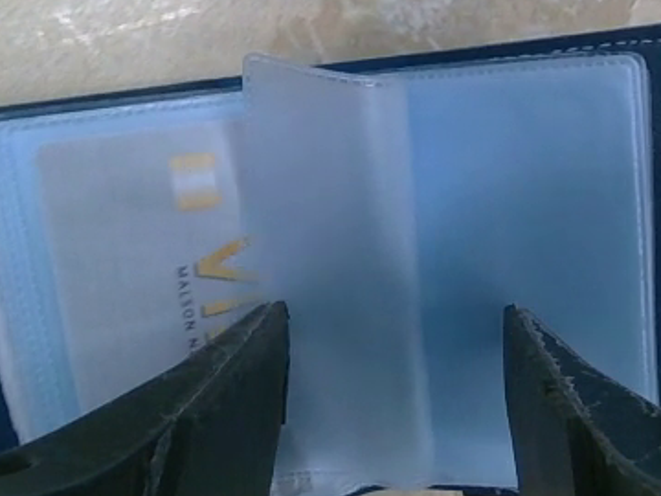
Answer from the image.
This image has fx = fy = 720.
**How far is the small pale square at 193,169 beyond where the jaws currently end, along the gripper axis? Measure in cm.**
1.7 centimetres.

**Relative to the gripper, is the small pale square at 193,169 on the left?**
Yes.

